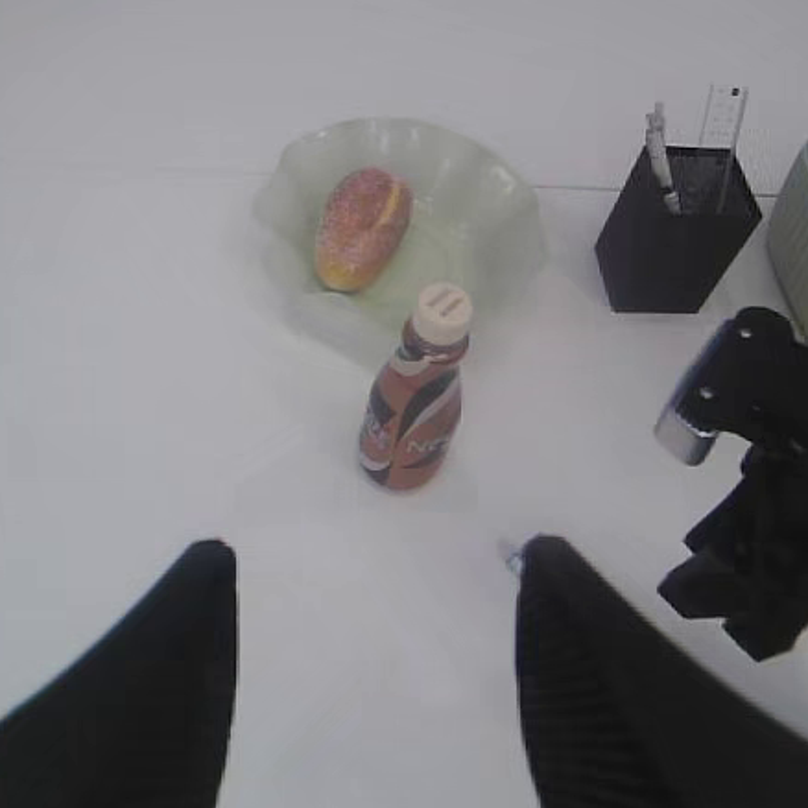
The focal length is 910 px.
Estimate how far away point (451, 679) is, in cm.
53.1
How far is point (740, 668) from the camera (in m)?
0.556
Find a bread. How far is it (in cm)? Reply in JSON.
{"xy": [362, 229], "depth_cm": 66.0}
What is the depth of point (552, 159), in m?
0.809
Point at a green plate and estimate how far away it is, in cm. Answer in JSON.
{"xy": [482, 211], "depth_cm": 73.0}
